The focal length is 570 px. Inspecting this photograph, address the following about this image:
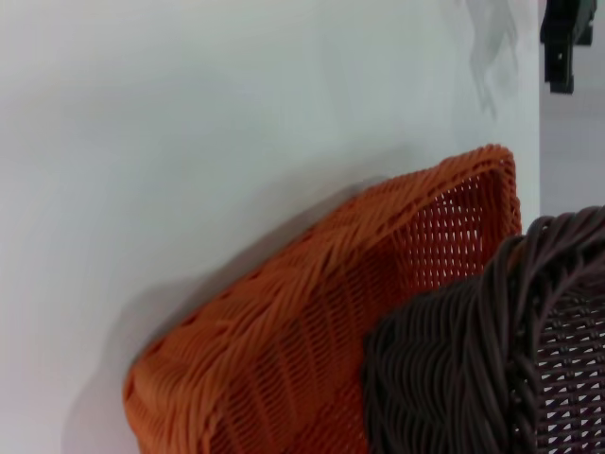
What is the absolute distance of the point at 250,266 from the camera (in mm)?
336

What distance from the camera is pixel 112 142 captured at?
0.842 ft

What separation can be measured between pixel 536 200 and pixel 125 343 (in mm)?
547

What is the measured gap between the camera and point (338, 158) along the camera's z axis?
38.2 cm

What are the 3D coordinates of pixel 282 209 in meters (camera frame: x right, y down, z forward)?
(-0.016, -0.012, 0.349)

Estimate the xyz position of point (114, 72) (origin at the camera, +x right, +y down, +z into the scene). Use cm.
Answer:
(-8.5, -6.8, 25.2)

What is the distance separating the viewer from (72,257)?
0.25m

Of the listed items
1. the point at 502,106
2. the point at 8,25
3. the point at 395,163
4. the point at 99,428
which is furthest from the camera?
the point at 502,106

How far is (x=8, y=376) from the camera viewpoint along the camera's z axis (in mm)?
240

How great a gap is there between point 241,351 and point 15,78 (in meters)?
0.14

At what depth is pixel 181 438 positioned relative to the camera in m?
0.21

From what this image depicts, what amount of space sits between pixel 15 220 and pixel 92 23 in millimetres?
87

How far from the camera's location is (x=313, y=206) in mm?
371

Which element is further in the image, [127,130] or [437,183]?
[437,183]

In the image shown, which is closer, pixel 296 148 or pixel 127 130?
pixel 127 130

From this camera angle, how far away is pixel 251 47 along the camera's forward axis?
0.31 meters

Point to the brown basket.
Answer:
(473, 370)

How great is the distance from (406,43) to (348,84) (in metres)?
0.07
